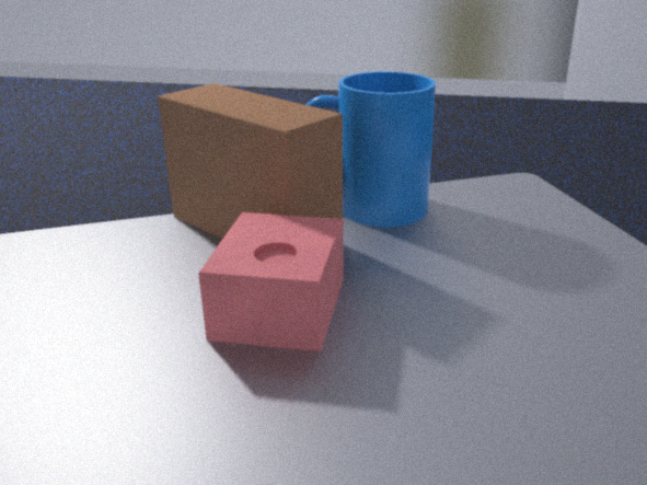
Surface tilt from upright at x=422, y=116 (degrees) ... 0
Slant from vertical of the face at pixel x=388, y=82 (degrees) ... 0
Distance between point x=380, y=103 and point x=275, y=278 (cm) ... 18
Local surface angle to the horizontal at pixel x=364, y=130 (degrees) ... 90
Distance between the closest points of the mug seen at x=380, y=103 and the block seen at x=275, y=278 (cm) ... 9
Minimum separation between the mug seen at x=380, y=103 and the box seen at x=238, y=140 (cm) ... 4
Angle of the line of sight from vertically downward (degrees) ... 63
